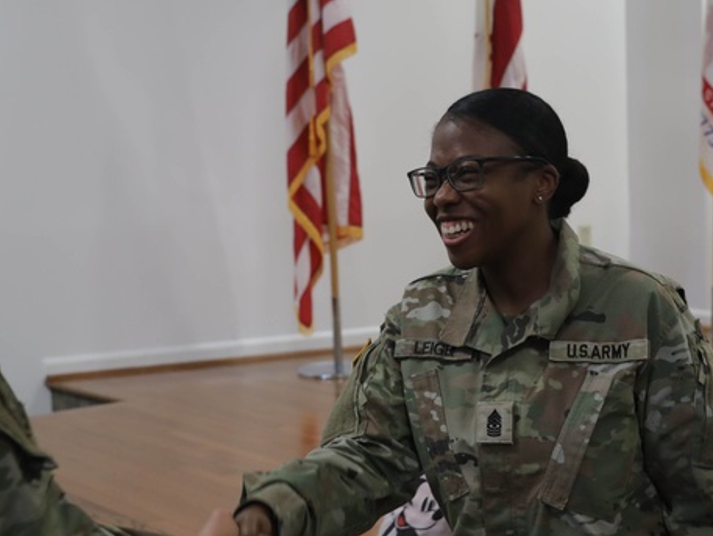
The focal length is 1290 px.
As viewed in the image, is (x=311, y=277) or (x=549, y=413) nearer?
(x=549, y=413)

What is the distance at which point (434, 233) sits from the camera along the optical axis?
610cm

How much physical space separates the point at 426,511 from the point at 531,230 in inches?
18.9

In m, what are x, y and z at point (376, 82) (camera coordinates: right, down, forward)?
(0.09, -0.85, 5.93)

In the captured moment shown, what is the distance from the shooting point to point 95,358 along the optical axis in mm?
5369

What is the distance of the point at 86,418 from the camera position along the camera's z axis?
15.0 feet

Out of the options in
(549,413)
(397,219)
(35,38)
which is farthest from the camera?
(397,219)

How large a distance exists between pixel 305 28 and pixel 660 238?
2408 millimetres

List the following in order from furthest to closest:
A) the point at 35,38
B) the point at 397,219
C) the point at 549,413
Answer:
the point at 397,219, the point at 35,38, the point at 549,413

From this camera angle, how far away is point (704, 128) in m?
5.41

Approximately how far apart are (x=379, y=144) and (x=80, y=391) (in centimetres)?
181

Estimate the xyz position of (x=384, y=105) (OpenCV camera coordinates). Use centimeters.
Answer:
(13, -75, 596)

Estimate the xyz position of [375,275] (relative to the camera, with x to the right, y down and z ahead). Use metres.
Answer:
(0.09, 0.04, 6.03)

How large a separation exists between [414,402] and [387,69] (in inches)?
175

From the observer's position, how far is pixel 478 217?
5.27ft

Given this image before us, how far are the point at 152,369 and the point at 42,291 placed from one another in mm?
575

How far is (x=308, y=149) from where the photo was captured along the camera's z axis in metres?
5.11

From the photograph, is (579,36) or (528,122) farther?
(579,36)

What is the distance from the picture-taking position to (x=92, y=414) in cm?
463

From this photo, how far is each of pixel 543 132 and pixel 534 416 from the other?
14.7 inches

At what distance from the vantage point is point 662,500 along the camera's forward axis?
155 cm

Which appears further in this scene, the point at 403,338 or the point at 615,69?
the point at 615,69

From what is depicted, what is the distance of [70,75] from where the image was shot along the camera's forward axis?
522 cm
